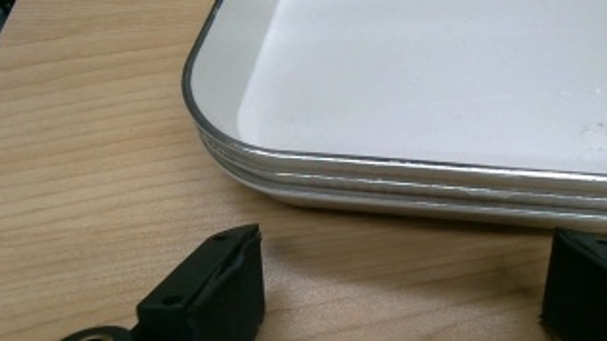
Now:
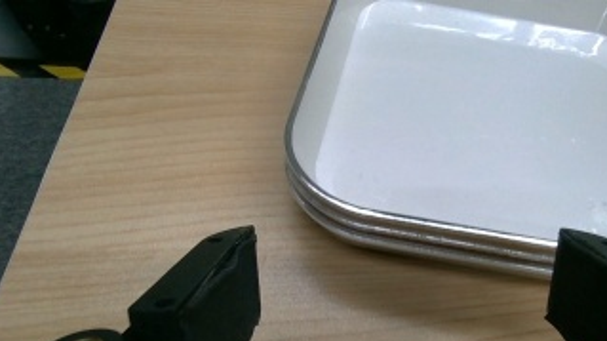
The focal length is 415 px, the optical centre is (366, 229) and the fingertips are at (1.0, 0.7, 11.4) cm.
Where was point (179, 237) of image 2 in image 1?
[89, 213]
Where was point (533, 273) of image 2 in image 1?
[512, 218]
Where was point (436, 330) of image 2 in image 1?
[393, 298]
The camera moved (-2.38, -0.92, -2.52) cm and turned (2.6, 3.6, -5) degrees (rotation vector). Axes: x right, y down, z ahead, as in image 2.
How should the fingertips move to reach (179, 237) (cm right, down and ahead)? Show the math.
Match in image 1: (89, 213)
Lens distortion: small
Without the rotation = (89, 213) rotated by (-2.6, -3.6, 5) degrees = (52, 205)
Shift in x = 52 - 179 = -127 px
Pixels from centre = 52 - 366 = -314 px
Depth = (focal length · move right - pixels from centre · move ahead) / shift = (415 · (-2.38) - (-314) · (-2.52)) / (-127) = (-987.7 - 791.28) / (-127) = -1778.98 / (-127) = 14.0 cm
Right of the camera = (x - centre x) · depth / focal length = (179 - 366) · 14.0 / 415 = -6.3 cm
Down from the camera = (y - centre y) · depth / focal length = (237 - 229) · 14.0 / 415 = 0.3 cm
Offset = (right, down, depth) - fingertips = (-6.3, 0.3, 14.0) - (1.0, 0.7, 11.4) = (-7.3, -0.4, 2.6) cm
Would closing now pinch that exact spot? no
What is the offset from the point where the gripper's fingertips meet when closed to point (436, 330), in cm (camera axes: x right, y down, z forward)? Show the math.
Match in image 1: (393, 298)
Lens distortion: small
Without the rotation = (393, 298) rotated by (-2.6, -3.6, 5) degrees = (360, 318)
Shift in x = 360 - 436 = -76 px
Pixels from centre = 360 - 366 = -6 px
Depth = (focal length · move right - pixels from centre · move ahead) / shift = (415 · (-2.38) - (-6) · (-2.52)) / (-76) = (-987.7 - 15.12) / (-76) = -1002.82 / (-76) = 13.2 cm
Right of the camera = (x - centre x) · depth / focal length = (436 - 366) · 13.2 / 415 = 2.2 cm
Down from the camera = (y - centre y) · depth / focal length = (330 - 229) · 13.2 / 415 = 3.2 cm
Offset = (right, down, depth) - fingertips = (2.2, 3.2, 13.2) - (1.0, 0.7, 11.4) = (1.2, 2.5, 1.8) cm
Would closing now pinch that exact spot? no
